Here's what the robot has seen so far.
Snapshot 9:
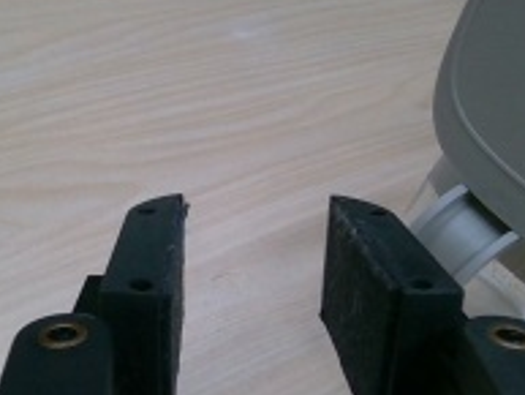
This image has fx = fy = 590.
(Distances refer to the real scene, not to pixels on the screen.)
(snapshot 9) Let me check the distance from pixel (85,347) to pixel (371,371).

4.3 centimeters.

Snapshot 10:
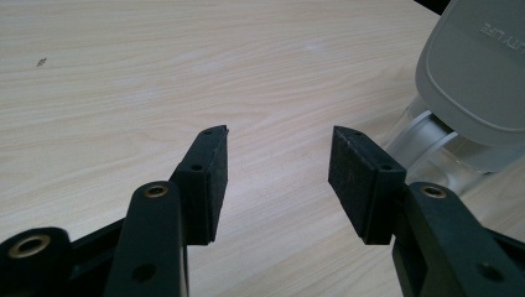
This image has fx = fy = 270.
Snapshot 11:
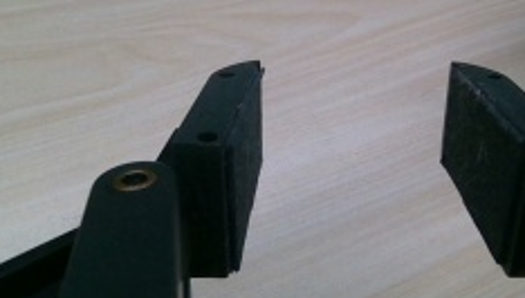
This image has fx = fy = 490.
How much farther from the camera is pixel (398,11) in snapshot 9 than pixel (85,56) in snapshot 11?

24.6 centimeters.

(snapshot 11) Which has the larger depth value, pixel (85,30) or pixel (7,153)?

Pixel (85,30).

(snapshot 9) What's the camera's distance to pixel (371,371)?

8.9 centimeters.

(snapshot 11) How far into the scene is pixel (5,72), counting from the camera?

22.2 centimeters.

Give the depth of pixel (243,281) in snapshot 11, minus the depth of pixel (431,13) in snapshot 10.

-38.7 centimeters.

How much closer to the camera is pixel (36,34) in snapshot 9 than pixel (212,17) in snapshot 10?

5.8 centimeters.

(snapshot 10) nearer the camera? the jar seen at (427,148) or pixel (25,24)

The jar seen at (427,148).

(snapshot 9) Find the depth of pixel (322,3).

45.2 centimeters.

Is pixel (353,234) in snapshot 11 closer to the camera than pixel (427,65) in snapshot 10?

No.

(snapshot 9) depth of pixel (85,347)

7.0 centimeters.

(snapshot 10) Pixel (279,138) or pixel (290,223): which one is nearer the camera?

Pixel (290,223).

